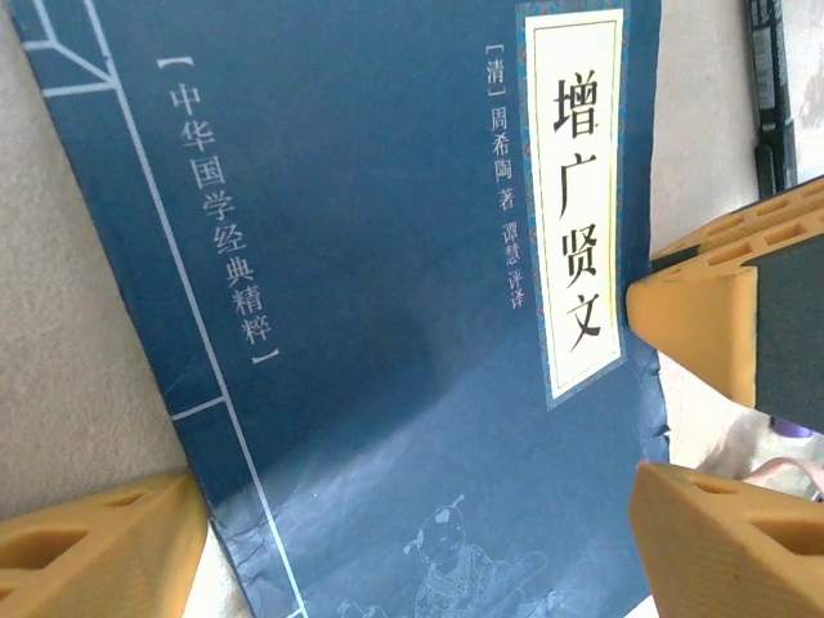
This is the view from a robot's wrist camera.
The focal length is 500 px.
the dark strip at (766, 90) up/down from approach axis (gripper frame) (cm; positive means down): -6
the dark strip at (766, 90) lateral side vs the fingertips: right
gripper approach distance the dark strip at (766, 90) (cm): 13
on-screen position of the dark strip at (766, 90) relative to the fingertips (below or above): above
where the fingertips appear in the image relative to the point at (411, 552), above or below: above
